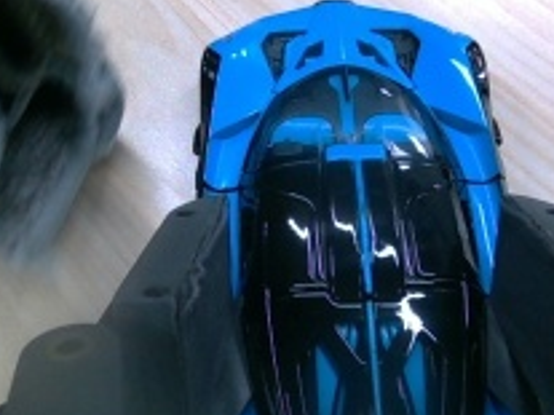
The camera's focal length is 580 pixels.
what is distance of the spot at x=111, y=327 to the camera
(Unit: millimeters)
69
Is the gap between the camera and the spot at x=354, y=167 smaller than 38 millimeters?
No.
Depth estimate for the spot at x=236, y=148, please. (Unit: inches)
4.2
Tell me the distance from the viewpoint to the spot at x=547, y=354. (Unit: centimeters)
7.6
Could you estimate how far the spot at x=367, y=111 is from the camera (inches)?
4.2
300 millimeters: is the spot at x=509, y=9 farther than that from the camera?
No.
